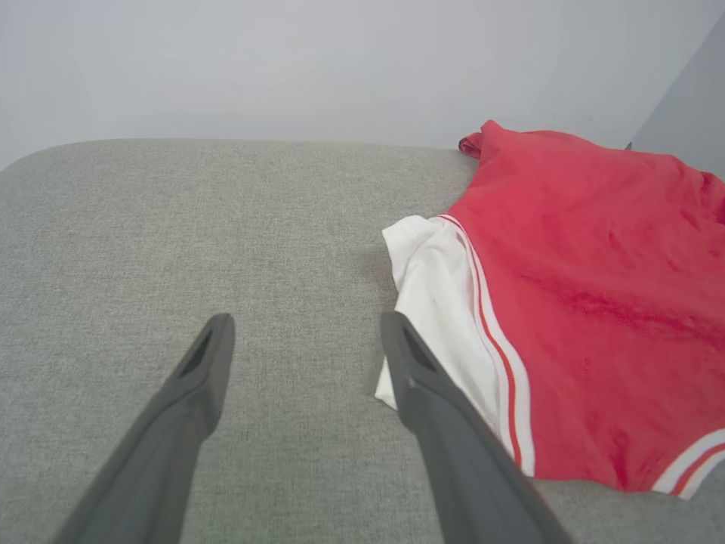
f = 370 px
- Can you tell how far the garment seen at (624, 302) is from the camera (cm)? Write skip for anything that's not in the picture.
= 26.4
